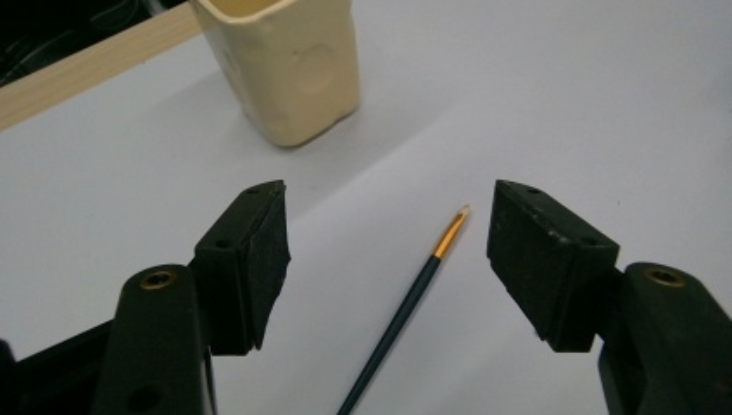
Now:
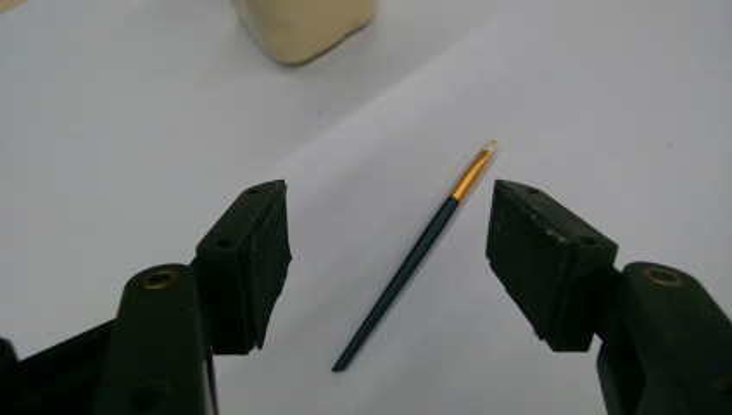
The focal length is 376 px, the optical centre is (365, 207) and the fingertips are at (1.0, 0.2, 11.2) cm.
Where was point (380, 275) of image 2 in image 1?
[373, 331]
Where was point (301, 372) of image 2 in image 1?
out of view
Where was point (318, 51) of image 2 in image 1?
[311, 135]
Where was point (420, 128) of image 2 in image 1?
[402, 197]
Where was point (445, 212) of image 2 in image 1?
[429, 269]
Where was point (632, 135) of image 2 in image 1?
[587, 194]
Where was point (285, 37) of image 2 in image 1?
[283, 123]
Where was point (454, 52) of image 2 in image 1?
[429, 132]
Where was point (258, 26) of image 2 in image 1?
[260, 117]
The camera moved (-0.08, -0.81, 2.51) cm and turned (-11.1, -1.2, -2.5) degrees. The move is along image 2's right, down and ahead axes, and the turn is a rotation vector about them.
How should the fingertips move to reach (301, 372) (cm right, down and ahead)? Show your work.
Same point in image 1: out of view, so can't triangulate
Estimated depth ≈ 18.6 cm
Right of the camera = (x - centre x) × depth / focal length = (301 - 365) × 18.6 / 376 = -3.2 cm
Down from the camera = (y - centre y) × depth / focal length = (372 - 207) × 18.6 / 376 = 8.2 cm
From the fingertips = (right, down, depth) - fingertips = (-3.2, 8.2, 18.6) - (1.0, 0.2, 11.2) = (-4.2, 8.0, 7.4) cm
Is that point where the fingertips would close? no
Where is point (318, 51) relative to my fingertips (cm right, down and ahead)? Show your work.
Same point in image 1: (311, 135)
Lens distortion: small
Without the rotation = (311, 135) rotated by (11.1, 1.2, 2.5) degrees = (321, 54)
Shift in x = 321 - 318 = 3 px, too small to triangulate
Estimated depth ≈ 24.3 cm
Right of the camera = (x - centre x) × depth / focal length = (318 - 365) × 24.3 / 376 = -3.0 cm
Down from the camera = (y - centre y) × depth / focal length = (51 - 207) × 24.3 / 376 = -10.1 cm
From the fingertips = (right, down, depth) - fingertips = (-3.0, -10.1, 24.3) - (1.0, 0.2, 11.2) = (-4.0, -10.3, 13.1) cm
Is that point where the fingertips would close? no
